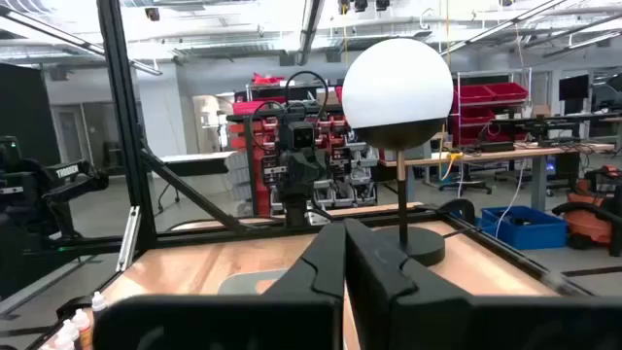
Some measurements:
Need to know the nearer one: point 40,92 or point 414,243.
point 414,243
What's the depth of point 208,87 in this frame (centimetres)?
513
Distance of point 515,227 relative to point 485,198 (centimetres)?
132
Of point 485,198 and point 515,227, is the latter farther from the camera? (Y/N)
N
